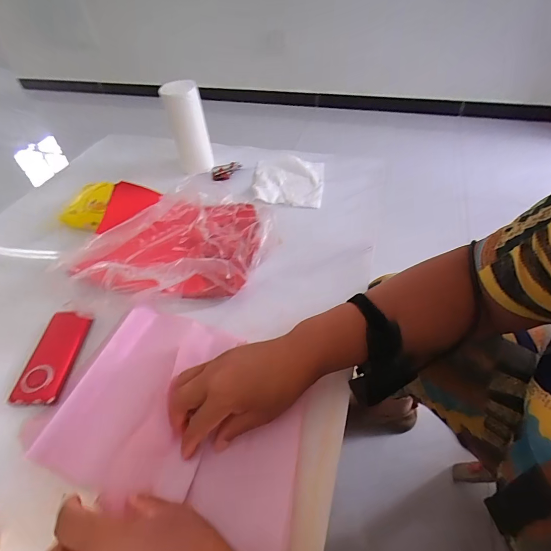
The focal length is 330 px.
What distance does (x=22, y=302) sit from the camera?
0.458 metres

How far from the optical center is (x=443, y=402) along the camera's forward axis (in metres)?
0.420

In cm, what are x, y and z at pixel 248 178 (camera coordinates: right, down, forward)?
(-5.3, -18.8, 63.9)

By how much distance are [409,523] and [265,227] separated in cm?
61.2

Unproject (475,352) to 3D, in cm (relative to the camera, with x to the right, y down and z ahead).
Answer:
(23.4, 9.1, 38.9)

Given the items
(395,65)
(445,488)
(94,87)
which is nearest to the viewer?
(445,488)

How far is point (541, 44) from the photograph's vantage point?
1.040 metres

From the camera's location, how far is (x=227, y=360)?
0.317 meters

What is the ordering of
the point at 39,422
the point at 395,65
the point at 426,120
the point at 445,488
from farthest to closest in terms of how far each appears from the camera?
the point at 426,120 > the point at 395,65 > the point at 445,488 > the point at 39,422

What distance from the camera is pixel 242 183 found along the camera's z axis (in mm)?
630

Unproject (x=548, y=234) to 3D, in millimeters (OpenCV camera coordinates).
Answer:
(223, -34, 271)

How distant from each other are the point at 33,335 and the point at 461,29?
121.3cm

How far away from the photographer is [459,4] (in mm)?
843

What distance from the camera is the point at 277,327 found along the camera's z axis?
42.4cm

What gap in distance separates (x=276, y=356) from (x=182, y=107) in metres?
0.450

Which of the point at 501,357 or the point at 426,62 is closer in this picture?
the point at 501,357

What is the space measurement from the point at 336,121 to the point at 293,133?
0.168 meters

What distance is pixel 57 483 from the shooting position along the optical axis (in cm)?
31.3

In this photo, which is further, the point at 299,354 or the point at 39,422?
the point at 39,422

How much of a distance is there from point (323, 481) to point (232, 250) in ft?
0.975

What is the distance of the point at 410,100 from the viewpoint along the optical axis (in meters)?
1.162

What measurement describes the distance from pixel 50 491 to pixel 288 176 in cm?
54.9

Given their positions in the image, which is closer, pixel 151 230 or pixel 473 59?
pixel 151 230
